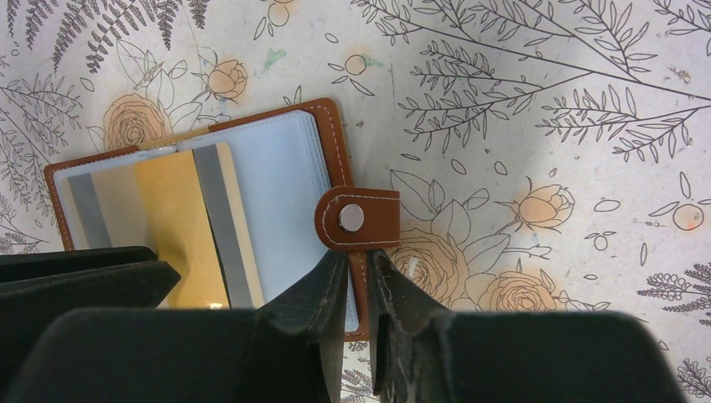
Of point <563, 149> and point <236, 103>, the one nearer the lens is point <563, 149>.
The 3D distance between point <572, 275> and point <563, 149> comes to 4.8cm.
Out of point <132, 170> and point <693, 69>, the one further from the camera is point <132, 170>.
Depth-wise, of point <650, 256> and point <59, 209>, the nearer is point <650, 256>.
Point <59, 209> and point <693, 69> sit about 27.0cm from each other.
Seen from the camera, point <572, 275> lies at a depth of 13.7cm.
